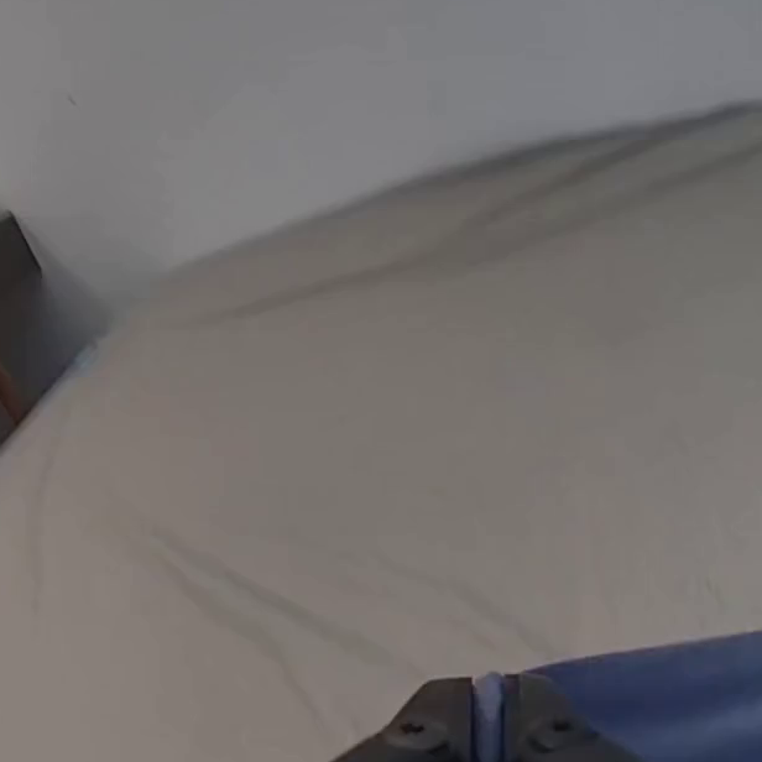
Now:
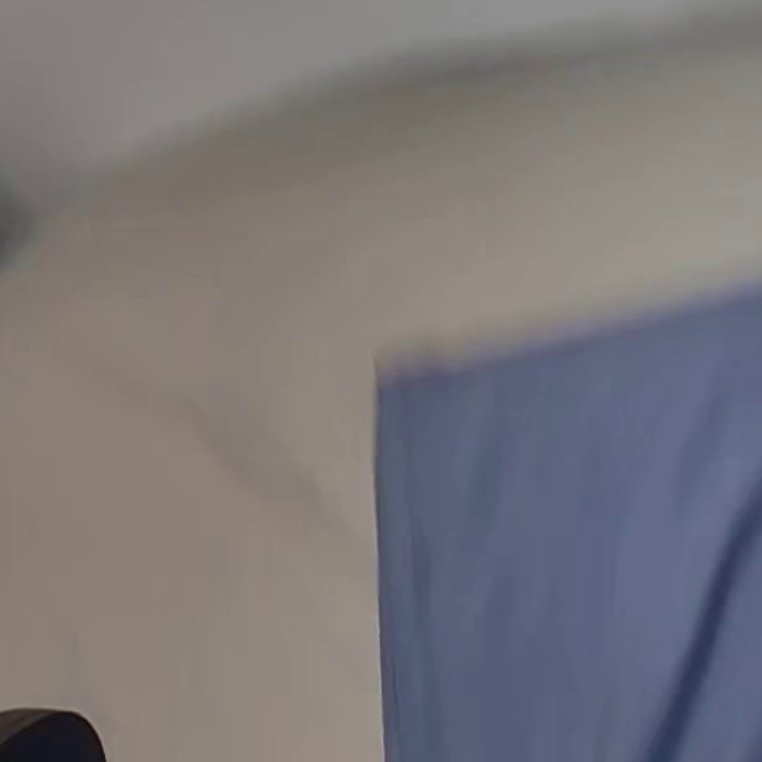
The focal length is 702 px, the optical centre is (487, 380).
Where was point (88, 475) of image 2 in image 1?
[126, 698]
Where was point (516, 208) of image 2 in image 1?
[645, 353]
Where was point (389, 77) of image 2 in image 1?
[485, 170]
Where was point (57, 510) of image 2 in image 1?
[90, 739]
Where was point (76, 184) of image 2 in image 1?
[151, 285]
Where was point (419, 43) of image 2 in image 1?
[518, 132]
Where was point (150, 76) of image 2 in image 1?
[225, 171]
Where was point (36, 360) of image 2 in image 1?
[84, 517]
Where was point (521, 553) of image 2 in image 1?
out of view
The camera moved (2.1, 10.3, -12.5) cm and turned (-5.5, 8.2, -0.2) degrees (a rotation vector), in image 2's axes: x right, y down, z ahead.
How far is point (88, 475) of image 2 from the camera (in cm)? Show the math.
Same point in image 1: (126, 698)
Lens distortion: too large to triangulate
Estimated depth ≈ 52.6 cm
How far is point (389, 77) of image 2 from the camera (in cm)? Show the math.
Same point in image 1: (485, 170)
Lens distortion: too large to triangulate
Estimated depth ≈ 126.2 cm
